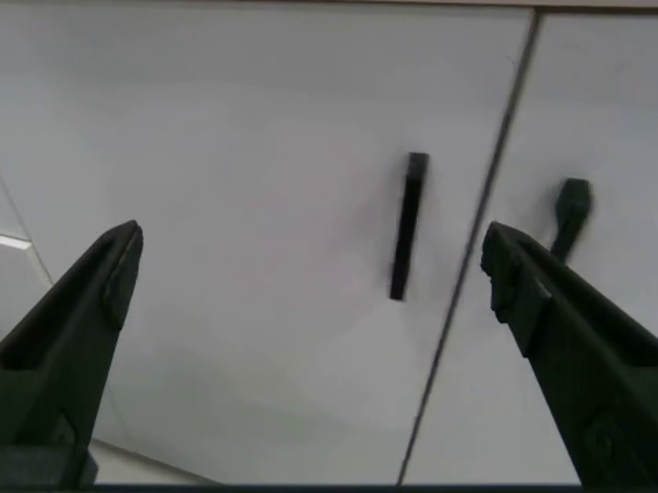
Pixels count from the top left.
Is the point at (284, 107) less than 0.2 m from the camera? Return a boolean. Answer: false
I'd like the distance from the camera to the point at (177, 241). (Unit: metres) Answer: about 0.359 m
What depth does the camera see the point at (322, 156) at? (Unit: metres) Answer: about 0.279 m
How far is the point at (302, 55) from me, looking through this camera? (Unit: metres) Answer: about 0.243 m
Roughly how far is the point at (45, 117) from the point at (284, 107) in the actual scene? (Unit: metres) Answer: about 0.190 m
Can you measure the point at (224, 163) to the point at (302, 55)? (Unit: metres) Answer: about 0.094 m
